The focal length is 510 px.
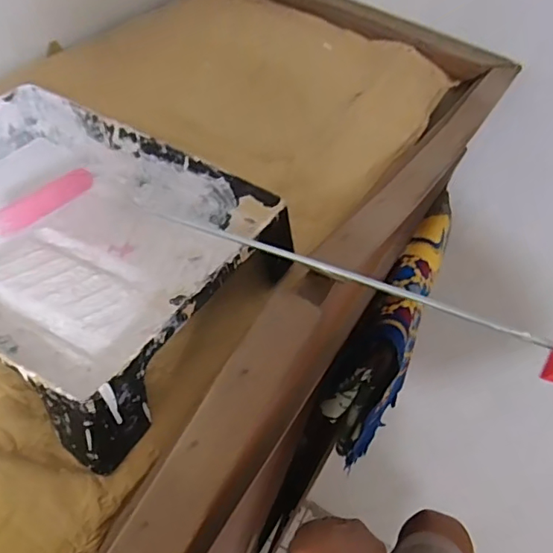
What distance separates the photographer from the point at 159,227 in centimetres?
52.7

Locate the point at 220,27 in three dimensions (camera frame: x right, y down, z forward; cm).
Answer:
(-9.3, -36.7, 90.7)

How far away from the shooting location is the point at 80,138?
0.627 meters

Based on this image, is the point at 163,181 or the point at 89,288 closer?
the point at 89,288

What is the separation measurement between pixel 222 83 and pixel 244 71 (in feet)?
0.163

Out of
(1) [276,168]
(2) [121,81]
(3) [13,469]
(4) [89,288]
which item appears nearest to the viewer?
(3) [13,469]

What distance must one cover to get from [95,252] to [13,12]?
44.6 cm

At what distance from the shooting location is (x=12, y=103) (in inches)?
23.99

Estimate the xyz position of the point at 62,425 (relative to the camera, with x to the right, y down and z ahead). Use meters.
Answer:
(-0.160, 0.111, 0.355)

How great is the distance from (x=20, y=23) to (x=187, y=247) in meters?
0.478

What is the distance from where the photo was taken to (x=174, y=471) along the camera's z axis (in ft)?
1.043

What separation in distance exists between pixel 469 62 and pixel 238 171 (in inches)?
20.41

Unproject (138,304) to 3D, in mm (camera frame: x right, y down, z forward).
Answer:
(-123, 29, 448)

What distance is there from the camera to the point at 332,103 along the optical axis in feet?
2.673

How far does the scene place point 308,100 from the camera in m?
0.794

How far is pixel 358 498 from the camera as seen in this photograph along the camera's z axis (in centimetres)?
241.1

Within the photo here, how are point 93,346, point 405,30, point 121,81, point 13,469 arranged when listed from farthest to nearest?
point 405,30, point 121,81, point 93,346, point 13,469

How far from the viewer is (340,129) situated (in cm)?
76.3

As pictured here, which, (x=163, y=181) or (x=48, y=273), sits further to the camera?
(x=163, y=181)

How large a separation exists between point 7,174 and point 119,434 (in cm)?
38.8

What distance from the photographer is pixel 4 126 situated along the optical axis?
605 millimetres

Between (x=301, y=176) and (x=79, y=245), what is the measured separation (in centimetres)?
28.4

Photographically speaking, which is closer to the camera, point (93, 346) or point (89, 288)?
point (93, 346)
